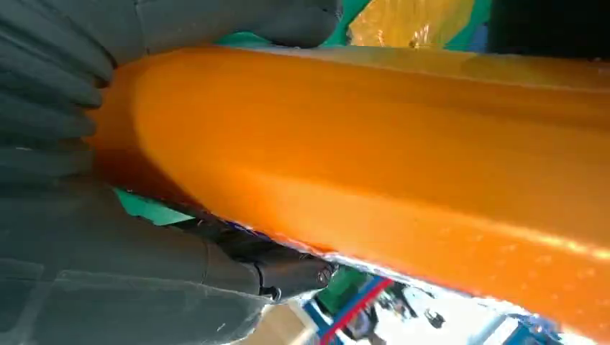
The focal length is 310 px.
Input: Need depth of point (391, 42) from the camera. Roughly is fine.
Output: 0.38 m
